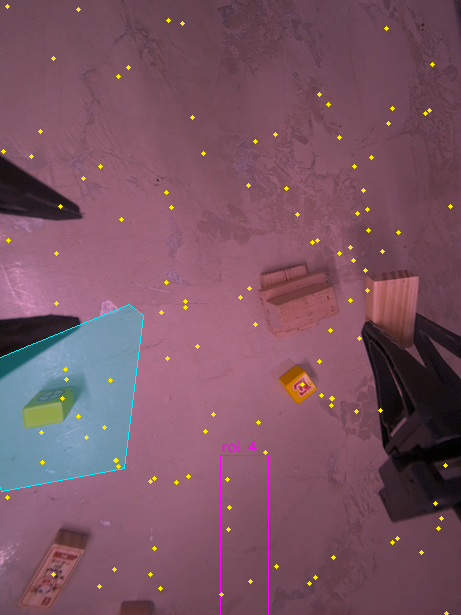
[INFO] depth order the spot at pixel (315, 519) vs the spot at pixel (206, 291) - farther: spot at pixel (315, 519)
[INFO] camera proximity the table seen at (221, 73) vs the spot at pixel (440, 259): table seen at (221, 73)
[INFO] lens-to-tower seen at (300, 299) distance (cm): 25.6
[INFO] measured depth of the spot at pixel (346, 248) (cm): 32.3
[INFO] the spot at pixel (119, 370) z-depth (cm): 28.8
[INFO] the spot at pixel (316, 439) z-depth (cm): 35.9
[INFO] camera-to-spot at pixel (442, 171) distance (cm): 33.6
